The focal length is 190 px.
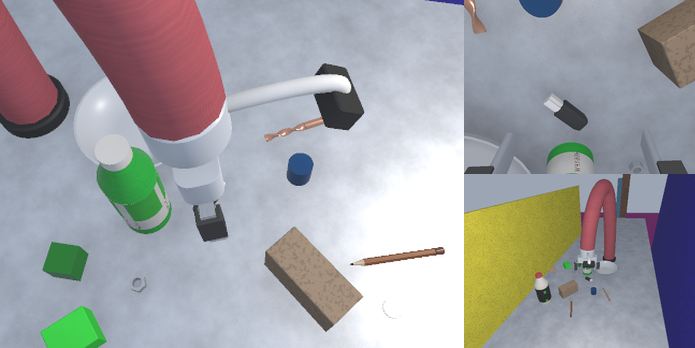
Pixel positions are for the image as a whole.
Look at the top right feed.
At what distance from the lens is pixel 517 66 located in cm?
18.2

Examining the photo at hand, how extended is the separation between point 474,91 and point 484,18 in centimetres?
7.1

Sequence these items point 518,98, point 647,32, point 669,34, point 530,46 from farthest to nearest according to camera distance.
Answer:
1. point 518,98
2. point 530,46
3. point 647,32
4. point 669,34

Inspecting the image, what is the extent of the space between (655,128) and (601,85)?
0.09 meters

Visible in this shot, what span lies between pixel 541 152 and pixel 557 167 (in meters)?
0.04

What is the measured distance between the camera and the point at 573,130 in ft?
0.71

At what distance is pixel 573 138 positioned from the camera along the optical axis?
0.22 meters

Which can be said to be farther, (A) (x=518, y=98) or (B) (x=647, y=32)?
(A) (x=518, y=98)

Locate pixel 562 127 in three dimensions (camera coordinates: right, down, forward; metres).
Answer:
(-0.018, 0.044, 0.215)

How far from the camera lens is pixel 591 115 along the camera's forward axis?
0.21m

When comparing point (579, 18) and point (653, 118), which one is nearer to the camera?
point (579, 18)

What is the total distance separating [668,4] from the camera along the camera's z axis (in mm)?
161

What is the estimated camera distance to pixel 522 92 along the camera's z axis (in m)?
0.19

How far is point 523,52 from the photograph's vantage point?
0.579 ft

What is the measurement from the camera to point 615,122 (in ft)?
0.70

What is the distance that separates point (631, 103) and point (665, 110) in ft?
0.14

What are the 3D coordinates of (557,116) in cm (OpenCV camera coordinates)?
(-2.2, 2.9, 19.2)

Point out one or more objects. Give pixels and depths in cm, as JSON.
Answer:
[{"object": "nut", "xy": [636, 169], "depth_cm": 24.5}, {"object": "plug", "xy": [566, 112], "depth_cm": 19.0}]
